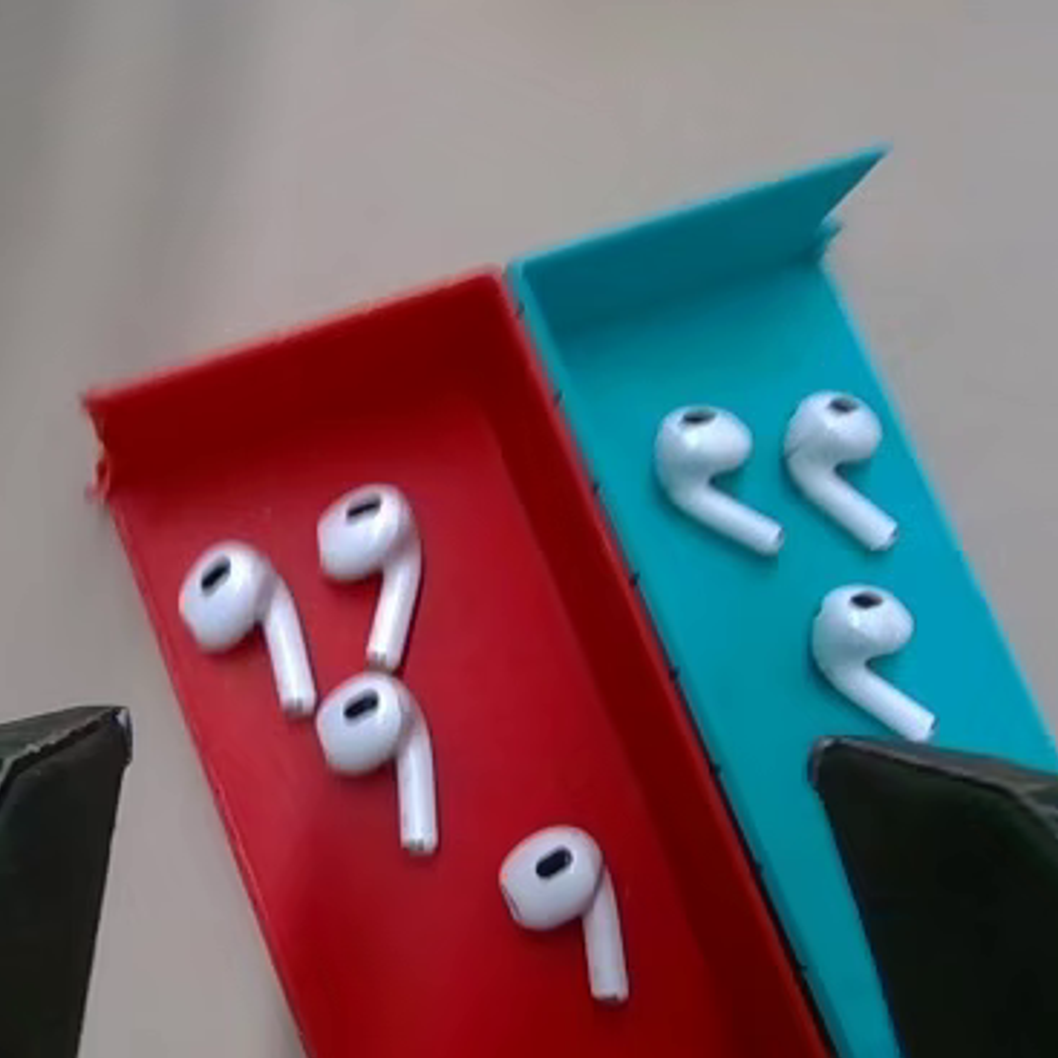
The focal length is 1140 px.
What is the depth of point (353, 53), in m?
0.23
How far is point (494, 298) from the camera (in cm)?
18.8
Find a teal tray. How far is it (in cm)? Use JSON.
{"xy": [926, 647], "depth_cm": 21.0}
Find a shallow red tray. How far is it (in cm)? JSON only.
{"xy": [350, 947], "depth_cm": 19.2}
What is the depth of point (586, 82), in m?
0.23
